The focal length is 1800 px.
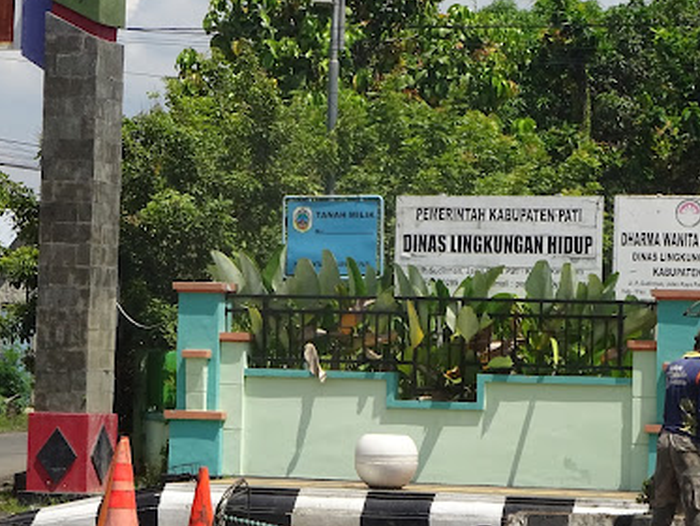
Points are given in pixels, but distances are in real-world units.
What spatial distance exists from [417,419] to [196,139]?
7783 mm

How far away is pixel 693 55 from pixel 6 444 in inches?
746

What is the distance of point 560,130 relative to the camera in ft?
142

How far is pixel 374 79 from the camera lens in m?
38.6

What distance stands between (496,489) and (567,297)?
2.29 meters

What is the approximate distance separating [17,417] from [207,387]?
2878cm

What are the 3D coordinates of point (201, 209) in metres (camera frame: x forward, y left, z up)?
(23.56, 1.94, 0.70)

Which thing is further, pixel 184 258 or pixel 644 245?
pixel 184 258

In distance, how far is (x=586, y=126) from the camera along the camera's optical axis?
144 feet

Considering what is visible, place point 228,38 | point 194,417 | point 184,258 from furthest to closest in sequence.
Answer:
point 228,38
point 184,258
point 194,417

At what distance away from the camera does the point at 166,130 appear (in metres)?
23.8

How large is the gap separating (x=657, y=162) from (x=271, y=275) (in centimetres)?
2586

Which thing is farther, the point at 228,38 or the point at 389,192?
the point at 228,38

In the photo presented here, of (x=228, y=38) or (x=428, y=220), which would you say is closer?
(x=428, y=220)

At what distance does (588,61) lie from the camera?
149 feet

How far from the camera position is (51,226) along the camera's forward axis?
1796 centimetres

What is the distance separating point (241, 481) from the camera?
1600cm

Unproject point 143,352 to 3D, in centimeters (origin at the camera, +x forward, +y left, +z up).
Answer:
(2188, 250, -108)

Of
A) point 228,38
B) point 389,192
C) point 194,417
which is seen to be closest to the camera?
point 194,417

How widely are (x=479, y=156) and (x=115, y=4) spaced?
14277 millimetres

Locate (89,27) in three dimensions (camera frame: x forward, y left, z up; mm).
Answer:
(18327, 2660, 2401)

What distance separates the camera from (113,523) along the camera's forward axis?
1419cm

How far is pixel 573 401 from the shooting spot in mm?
17145
